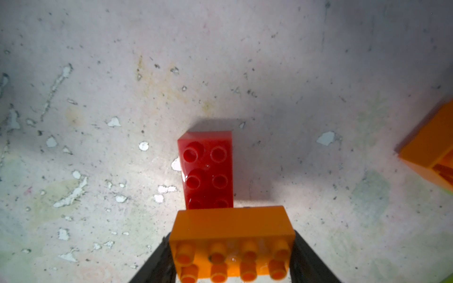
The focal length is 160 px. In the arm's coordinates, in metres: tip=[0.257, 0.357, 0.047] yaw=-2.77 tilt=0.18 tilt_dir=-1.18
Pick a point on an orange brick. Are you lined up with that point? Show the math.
Orange brick: at (231, 230)
Spot straight below the gripper: (229, 236)
Offset right in the picture ≈ 0.001 m
Offset up in the picture ≈ 0.016 m
Picture right, in the arm's axes = (cos(yaw), sin(yaw)) = (cos(-2.77), sin(-2.77)) = (-0.932, -0.363)
Picture up, in the arm's axes = (-sin(yaw), cos(yaw)) = (0.363, -0.932)
Move = offset right · picture right + offset up · picture up = 0.001 · (-0.932, -0.363) + 0.016 · (0.363, -0.932) = (0.005, -0.015) m
Goal = tip + move = (0.257, 0.357) + (0.005, -0.015) = (0.262, 0.342) m
Distance to move = √(0.005² + (-0.015)²) = 0.016 m
Lined up (within 0.02 m)? 0.016 < 0.02, so yes
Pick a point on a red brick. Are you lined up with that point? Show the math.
Red brick: at (206, 168)
Spot straight below the gripper: (229, 236)
Offset right in the picture ≈ -0.014 m
Offset up in the picture ≈ 0.036 m
Picture right, in the arm's axes = (cos(yaw), sin(yaw)) = (cos(-2.77), sin(-2.77)) = (-0.932, -0.363)
Picture up, in the arm's axes = (-sin(yaw), cos(yaw)) = (0.363, -0.932)
Move = offset right · picture right + offset up · picture up = -0.014 · (-0.932, -0.363) + 0.036 · (0.363, -0.932) = (0.026, -0.028) m
Goal = tip + move = (0.257, 0.357) + (0.026, -0.028) = (0.283, 0.329) m
Distance to move = √(0.026² + (-0.028)²) = 0.038 m
Lined up (within 0.02 m)? 0.038 ≥ 0.02, so no
